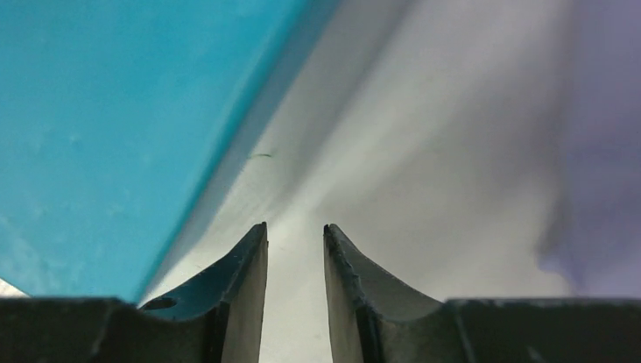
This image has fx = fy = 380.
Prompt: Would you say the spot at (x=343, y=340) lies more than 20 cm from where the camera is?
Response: No.

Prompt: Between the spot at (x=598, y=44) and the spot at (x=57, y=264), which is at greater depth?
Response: The spot at (x=598, y=44).

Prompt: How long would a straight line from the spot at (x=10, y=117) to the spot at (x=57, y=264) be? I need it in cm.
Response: 5.4 cm.

